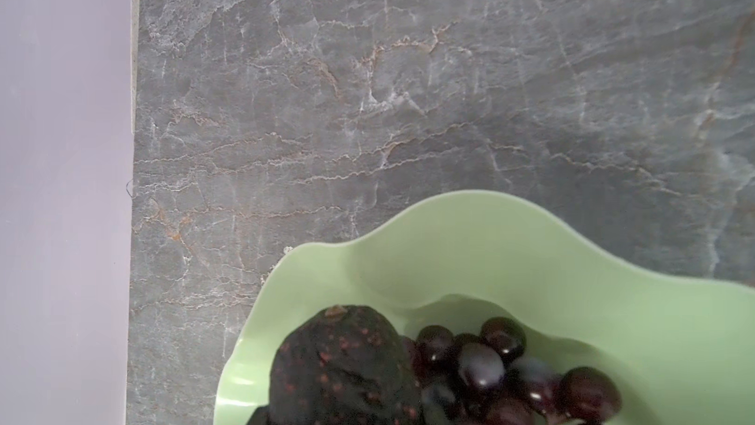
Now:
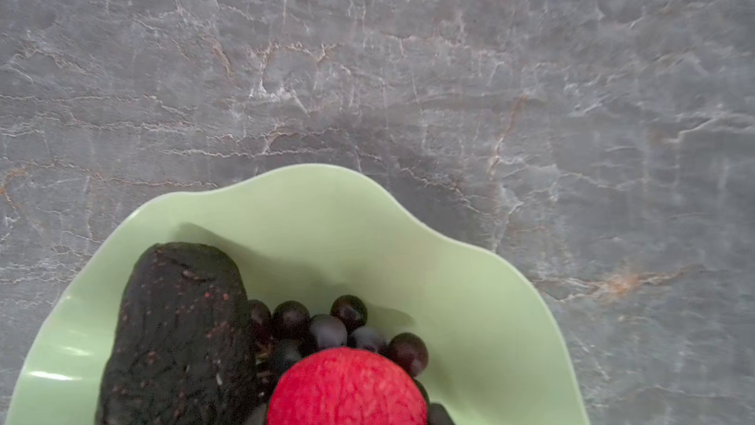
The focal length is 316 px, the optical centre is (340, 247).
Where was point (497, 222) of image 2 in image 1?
[715, 205]
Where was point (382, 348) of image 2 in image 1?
[553, 386]
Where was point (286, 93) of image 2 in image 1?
[399, 97]
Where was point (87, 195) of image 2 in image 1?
[235, 232]
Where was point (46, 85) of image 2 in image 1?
[192, 143]
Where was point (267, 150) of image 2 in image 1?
[385, 164]
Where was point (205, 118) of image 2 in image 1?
[320, 143]
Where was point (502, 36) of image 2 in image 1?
out of view
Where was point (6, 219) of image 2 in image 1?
[184, 259]
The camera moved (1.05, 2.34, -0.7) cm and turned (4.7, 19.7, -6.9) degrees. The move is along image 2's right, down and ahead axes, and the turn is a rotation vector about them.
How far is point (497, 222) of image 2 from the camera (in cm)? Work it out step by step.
Same point in image 1: (715, 205)
Lens distortion: small
With the camera's turn undone = (715, 205) rotated by (-4.7, -19.7, 6.9) degrees = (524, 267)
Parallax in y = 267 - 222 = 45 px
Pixels from centre = 267 - 247 = 20 px
Depth = (focal length · move down - pixels from centre · move ahead) / parallax = (316 · 2.34 - 20 · (-0.7)) / 45 = (739.44 - (-14)) / 45 = 753.44 / 45 = 16.7 cm
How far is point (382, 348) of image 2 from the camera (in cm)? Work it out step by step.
Same point in image 1: (553, 386)
Lens distortion: small, but non-square pixels can throw off triangulation
Estimated depth ≈ 13.8 cm
